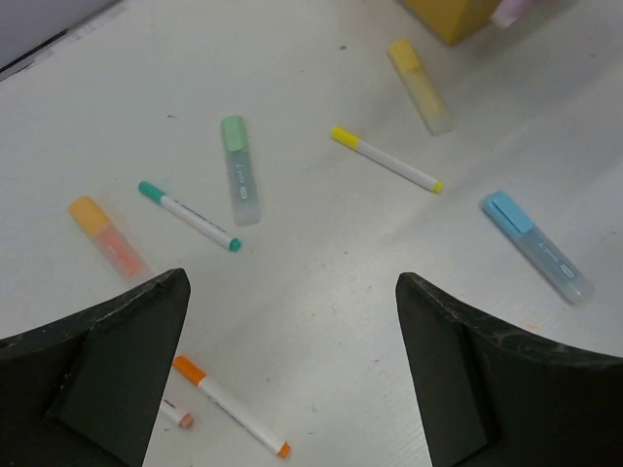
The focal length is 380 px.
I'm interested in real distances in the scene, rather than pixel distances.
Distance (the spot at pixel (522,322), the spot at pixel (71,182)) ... 18.1 inches.
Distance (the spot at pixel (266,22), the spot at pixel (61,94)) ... 9.8 inches.
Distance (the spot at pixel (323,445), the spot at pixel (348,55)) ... 15.4 inches.
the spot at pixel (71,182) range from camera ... 15.7 inches.
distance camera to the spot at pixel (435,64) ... 16.3 inches.
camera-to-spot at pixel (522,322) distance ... 13.0 inches.
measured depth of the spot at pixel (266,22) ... 17.6 inches.
